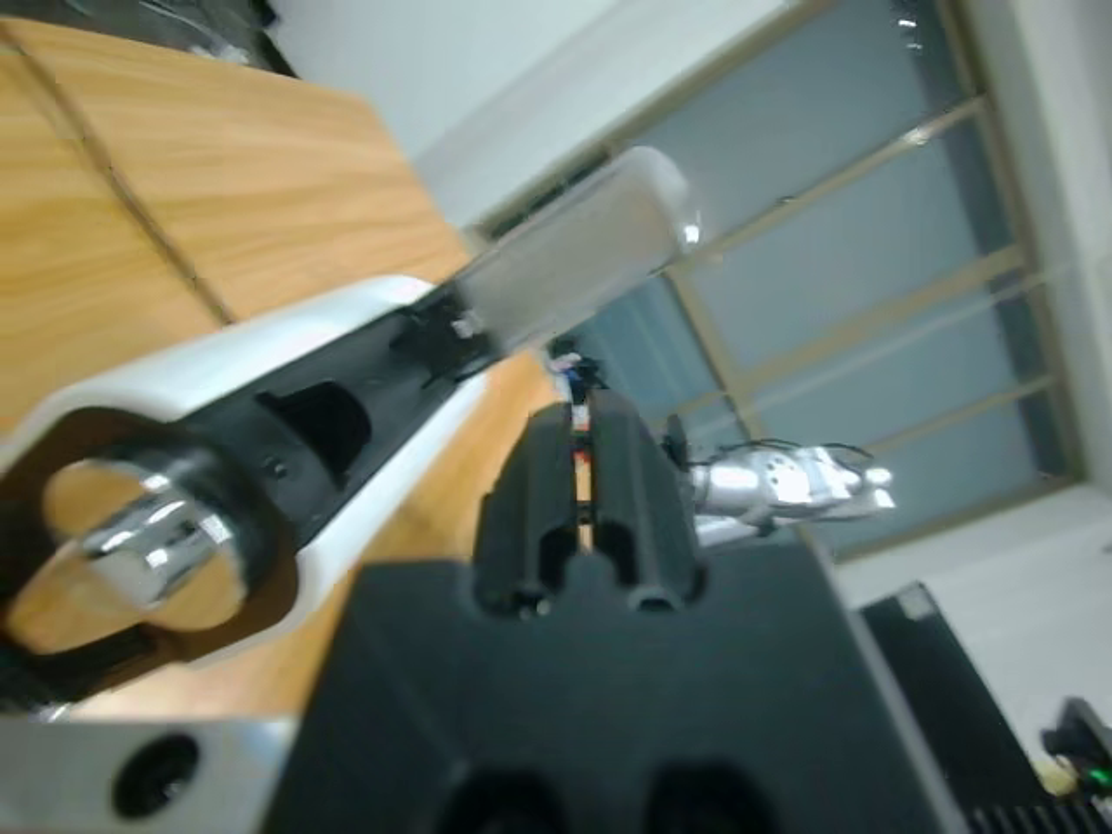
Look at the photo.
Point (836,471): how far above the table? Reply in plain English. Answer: It's 38 cm up.
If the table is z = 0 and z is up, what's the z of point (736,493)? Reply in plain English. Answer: Its height is 29 cm.
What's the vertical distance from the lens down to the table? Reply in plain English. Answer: It's 34 cm up.
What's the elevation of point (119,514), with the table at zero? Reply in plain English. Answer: It's 17 cm up.
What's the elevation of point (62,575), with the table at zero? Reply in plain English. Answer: Its height is 16 cm.
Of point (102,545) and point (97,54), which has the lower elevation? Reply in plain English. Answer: Point (97,54) is lower.
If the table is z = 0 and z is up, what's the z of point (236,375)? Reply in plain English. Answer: It's 20 cm up.
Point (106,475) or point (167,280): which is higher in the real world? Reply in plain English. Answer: Point (106,475) is higher.
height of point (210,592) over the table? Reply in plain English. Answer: It's 17 cm up.
